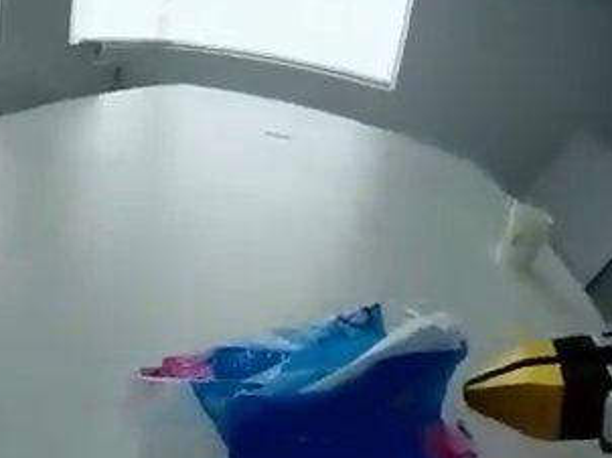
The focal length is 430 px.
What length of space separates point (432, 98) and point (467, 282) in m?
1.572

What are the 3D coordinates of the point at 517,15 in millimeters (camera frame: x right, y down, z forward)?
(928, -970, 1534)

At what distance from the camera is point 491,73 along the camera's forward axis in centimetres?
168.0

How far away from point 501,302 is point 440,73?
5.254 ft

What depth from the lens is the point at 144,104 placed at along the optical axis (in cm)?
93.5

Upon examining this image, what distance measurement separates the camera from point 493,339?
334mm

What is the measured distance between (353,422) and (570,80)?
1989 millimetres

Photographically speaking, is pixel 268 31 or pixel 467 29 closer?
pixel 467 29

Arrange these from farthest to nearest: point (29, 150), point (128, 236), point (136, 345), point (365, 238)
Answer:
point (29, 150), point (365, 238), point (128, 236), point (136, 345)

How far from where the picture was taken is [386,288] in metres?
0.362

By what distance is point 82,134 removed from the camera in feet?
2.100

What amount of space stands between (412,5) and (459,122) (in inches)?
21.88

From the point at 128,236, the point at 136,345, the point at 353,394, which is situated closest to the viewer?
the point at 353,394

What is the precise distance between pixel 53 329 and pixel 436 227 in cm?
45.5

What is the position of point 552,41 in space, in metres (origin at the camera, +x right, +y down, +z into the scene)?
(1.078, -0.872, 1.522)

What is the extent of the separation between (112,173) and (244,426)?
0.452m

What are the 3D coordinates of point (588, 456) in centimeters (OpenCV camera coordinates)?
(21.4, 14.4, 22.9)

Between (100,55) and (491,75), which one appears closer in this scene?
(491,75)

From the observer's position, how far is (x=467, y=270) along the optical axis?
446mm

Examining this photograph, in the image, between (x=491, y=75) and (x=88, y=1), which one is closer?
(x=491, y=75)

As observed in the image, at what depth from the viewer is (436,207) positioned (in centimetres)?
62.5

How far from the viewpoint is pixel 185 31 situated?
2009mm

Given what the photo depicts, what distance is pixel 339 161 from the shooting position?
72.6 centimetres
